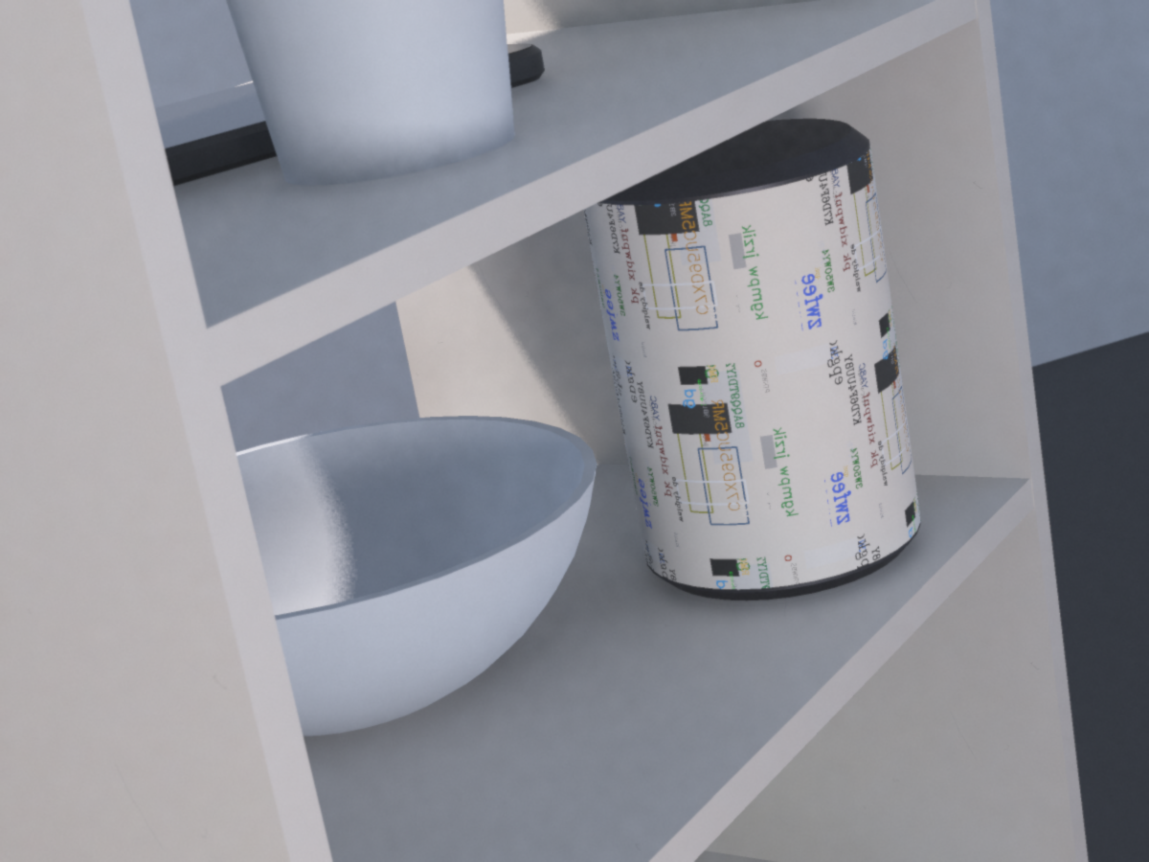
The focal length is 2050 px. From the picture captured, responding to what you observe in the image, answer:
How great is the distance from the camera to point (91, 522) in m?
0.314

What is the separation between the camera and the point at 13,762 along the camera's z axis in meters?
0.347

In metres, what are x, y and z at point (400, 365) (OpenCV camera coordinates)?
(-0.329, -0.124, 3.888)

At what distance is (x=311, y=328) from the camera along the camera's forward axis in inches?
12.56

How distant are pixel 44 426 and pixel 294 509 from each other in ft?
0.837

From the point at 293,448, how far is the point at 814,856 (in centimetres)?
22.2

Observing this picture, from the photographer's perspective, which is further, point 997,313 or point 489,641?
point 997,313

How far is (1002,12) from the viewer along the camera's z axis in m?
4.206

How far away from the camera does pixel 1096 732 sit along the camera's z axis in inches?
110.61

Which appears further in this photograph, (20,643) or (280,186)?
(280,186)

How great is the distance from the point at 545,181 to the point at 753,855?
1.174 feet

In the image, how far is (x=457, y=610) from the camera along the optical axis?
1.490 ft

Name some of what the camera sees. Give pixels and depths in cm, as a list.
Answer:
- can [758, 364]: 49.7 cm

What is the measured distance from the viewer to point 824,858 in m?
0.656

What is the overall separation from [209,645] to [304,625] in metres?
0.132

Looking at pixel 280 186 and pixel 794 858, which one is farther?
pixel 794 858

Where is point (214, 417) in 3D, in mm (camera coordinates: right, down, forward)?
(-53, -2, 301)

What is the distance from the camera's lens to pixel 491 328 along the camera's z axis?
0.654 metres
